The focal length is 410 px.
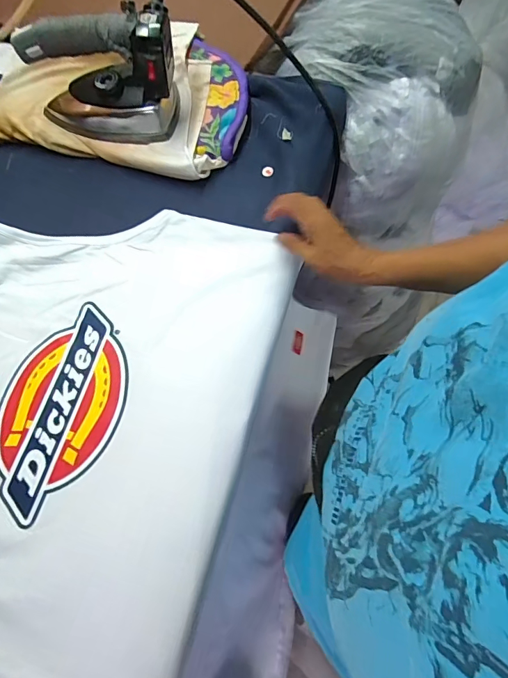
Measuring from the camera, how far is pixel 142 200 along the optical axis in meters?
0.577

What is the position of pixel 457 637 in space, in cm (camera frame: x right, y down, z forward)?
(8.0, 11.7, 16.9)

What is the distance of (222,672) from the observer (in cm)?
50.5

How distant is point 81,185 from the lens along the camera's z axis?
0.588 meters

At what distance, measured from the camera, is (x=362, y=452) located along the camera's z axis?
320 mm

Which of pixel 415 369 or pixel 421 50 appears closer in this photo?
pixel 415 369

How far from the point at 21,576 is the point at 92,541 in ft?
0.221

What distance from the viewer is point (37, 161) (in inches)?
23.30

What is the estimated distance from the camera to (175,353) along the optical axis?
479 mm

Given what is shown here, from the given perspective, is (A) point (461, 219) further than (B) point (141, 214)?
Yes

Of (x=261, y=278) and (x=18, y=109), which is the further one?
(x=18, y=109)

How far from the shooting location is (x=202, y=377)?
0.477m

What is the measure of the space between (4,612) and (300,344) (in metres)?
0.503

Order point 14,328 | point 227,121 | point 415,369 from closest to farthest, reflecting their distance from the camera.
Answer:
point 415,369 → point 14,328 → point 227,121

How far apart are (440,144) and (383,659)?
2.357 feet

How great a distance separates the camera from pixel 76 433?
1.461ft

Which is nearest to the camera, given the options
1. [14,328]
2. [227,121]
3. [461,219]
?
[14,328]

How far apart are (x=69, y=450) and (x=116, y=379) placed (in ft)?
0.285

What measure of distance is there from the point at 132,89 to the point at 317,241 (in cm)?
32.9

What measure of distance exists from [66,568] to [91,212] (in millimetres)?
452

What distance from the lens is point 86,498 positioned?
0.424 meters

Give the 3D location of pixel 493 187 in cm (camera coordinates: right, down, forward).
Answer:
(67.5, -43.2, 115.0)

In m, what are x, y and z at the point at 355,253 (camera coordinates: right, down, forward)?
(0.111, -0.095, 0.448)
